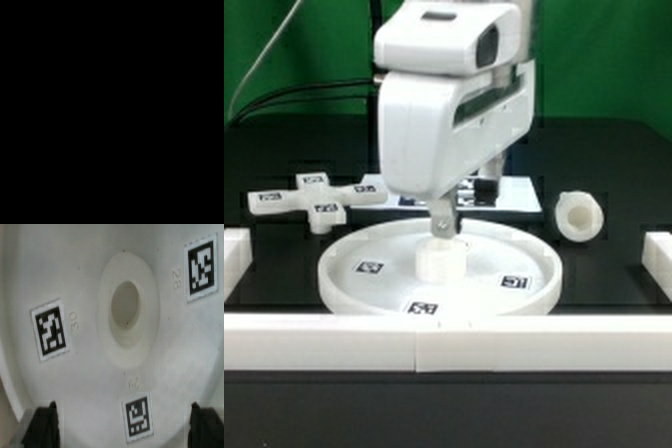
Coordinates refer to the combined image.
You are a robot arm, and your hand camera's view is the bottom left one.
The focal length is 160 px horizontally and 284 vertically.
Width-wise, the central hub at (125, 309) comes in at 22 millimeters.
